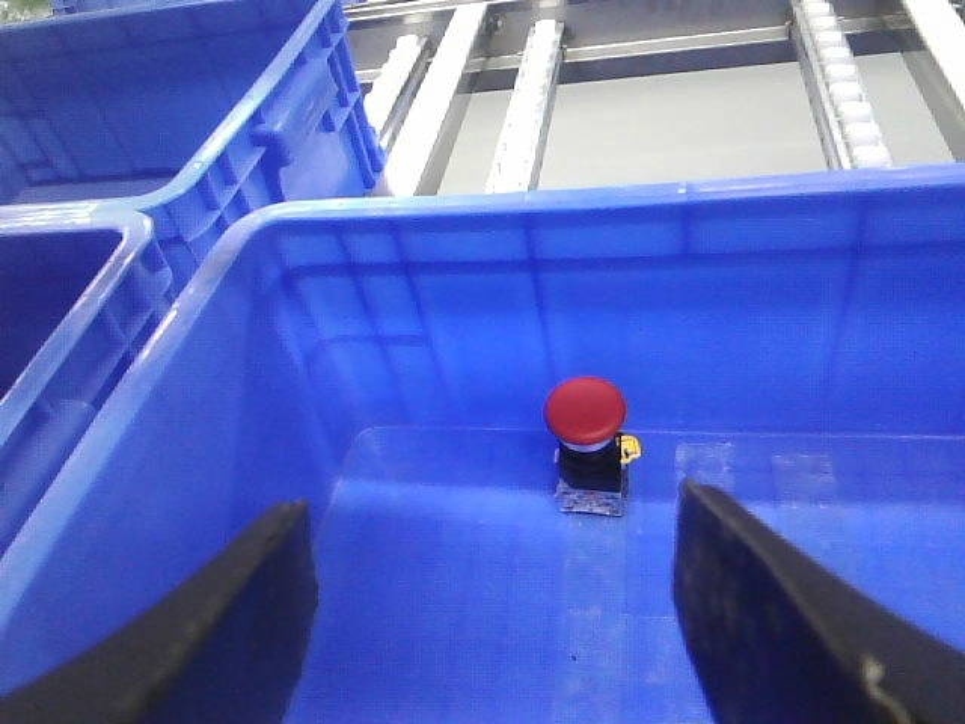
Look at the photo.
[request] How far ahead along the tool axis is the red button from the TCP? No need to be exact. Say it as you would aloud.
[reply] twenty-one centimetres
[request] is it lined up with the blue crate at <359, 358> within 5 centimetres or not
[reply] no
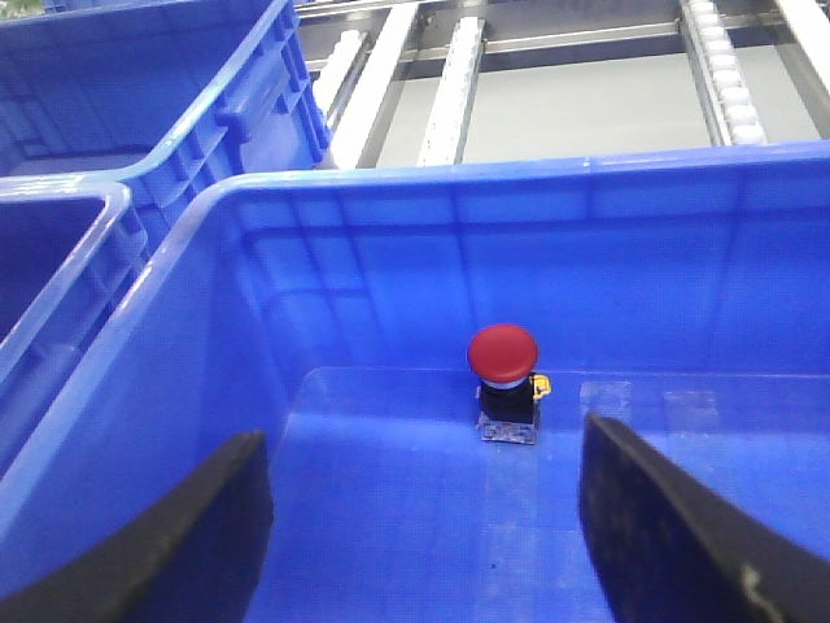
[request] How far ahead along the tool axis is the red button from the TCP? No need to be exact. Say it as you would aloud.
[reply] twenty-one centimetres
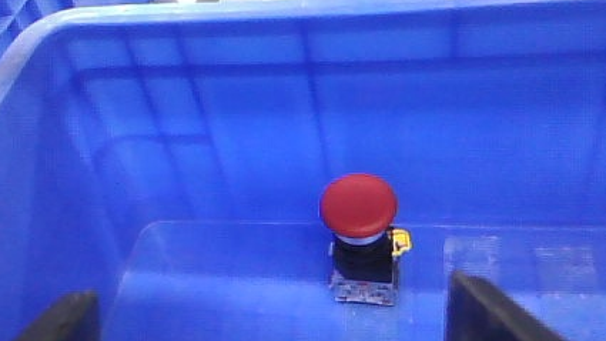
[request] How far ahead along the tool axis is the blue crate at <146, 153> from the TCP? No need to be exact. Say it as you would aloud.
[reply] twenty-eight centimetres
